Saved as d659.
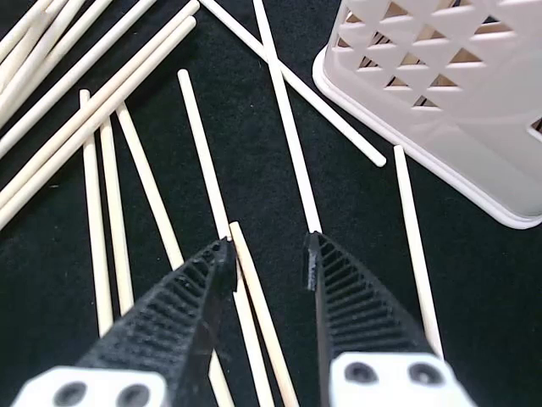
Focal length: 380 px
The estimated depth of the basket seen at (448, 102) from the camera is 6.3 in.
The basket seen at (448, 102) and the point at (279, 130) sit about 3.1 in from each other.
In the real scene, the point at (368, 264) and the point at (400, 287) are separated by 0.7 in, point to point.
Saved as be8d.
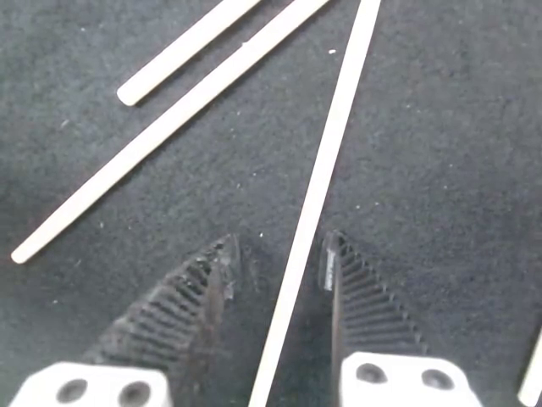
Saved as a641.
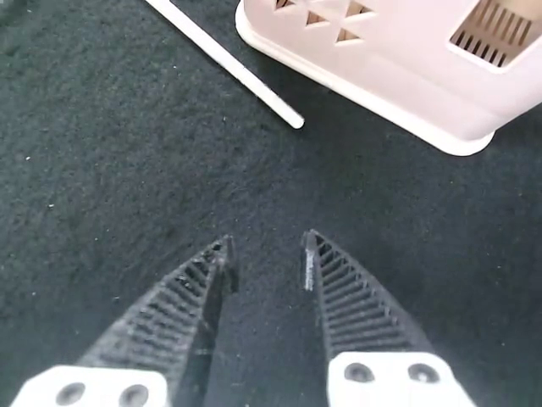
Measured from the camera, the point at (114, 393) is 3.0 in away.
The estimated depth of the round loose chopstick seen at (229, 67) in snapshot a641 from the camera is 7.5 in.
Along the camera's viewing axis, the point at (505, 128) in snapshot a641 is 7.6 in out.
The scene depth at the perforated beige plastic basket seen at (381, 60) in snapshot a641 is 6.3 in.
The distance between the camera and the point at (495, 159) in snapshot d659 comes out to 6.6 in.
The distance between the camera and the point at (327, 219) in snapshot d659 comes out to 7.3 in.
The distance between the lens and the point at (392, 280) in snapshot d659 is 7.0 in.
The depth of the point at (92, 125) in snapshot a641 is 7.0 in.
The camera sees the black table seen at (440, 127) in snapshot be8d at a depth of 4.7 in.
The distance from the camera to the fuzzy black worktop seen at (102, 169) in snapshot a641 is 6.8 in.
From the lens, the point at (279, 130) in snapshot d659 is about 7.8 in away.
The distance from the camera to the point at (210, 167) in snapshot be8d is 4.7 in.
